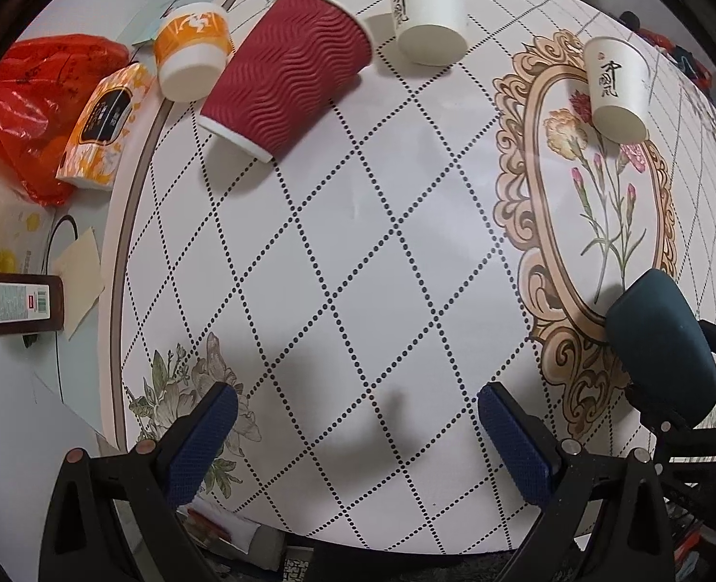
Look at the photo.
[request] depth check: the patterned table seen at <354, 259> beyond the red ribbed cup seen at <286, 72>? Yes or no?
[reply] yes
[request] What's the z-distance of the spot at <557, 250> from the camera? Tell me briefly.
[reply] Maybe 20.5 cm.
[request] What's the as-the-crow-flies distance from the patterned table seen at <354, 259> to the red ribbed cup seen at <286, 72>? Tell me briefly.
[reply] It comes to 15.1 cm.
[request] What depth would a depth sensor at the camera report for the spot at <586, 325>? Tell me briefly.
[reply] About 19.9 cm.
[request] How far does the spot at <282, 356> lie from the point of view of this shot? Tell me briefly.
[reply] Depth: 22.8 cm.
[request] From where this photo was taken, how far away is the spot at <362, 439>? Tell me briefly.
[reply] That's 21.9 cm.
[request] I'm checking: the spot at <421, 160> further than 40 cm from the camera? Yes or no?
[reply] no
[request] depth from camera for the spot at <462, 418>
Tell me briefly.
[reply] About 21.0 cm.
